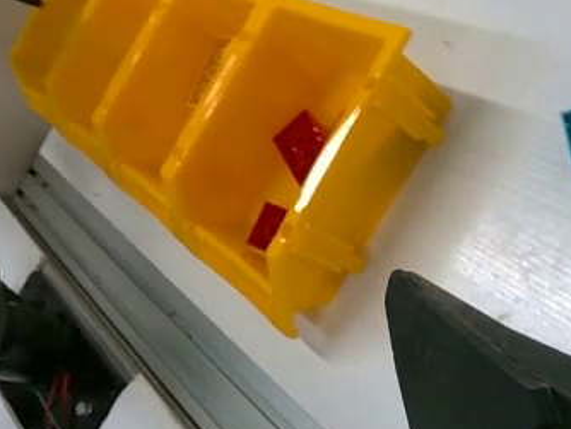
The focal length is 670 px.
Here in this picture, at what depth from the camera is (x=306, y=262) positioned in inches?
14.88

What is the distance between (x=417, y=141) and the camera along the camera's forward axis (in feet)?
1.32

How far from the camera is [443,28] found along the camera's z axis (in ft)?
1.43

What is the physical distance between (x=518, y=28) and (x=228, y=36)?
0.23 meters

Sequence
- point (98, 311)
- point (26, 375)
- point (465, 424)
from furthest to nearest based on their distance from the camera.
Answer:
point (98, 311), point (26, 375), point (465, 424)

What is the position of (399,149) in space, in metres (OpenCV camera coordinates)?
(0.065, -0.038, 0.395)

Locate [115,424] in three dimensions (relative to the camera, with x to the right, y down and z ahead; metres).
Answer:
(-0.128, 0.158, 0.496)

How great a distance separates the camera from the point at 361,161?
37.3cm

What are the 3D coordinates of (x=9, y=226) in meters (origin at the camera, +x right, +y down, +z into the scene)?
(-0.303, 0.013, 0.711)

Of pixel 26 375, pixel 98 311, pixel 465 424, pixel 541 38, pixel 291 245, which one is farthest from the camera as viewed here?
pixel 98 311

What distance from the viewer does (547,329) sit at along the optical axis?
13.24 inches

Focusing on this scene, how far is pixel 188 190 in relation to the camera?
1.452 feet

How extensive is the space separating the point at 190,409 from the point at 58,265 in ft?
0.81

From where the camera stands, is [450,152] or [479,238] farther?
[450,152]

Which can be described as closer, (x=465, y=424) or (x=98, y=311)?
(x=465, y=424)

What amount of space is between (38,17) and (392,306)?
64.6cm

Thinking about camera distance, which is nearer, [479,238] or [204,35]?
[479,238]

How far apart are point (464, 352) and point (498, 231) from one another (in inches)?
10.88

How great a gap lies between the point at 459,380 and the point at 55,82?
56.7cm

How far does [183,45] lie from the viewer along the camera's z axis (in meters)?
0.53

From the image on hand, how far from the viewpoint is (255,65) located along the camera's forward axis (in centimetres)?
43.3

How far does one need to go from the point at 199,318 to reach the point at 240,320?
0.05 metres

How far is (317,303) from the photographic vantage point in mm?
410
